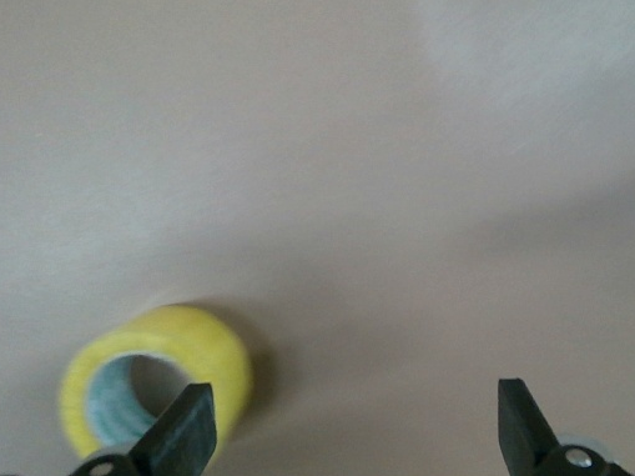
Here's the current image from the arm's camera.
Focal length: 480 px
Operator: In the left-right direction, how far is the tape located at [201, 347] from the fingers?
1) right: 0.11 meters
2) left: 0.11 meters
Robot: 2
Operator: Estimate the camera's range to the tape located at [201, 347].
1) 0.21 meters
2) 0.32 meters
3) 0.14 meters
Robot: 2
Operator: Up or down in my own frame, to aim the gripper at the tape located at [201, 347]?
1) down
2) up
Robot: 1
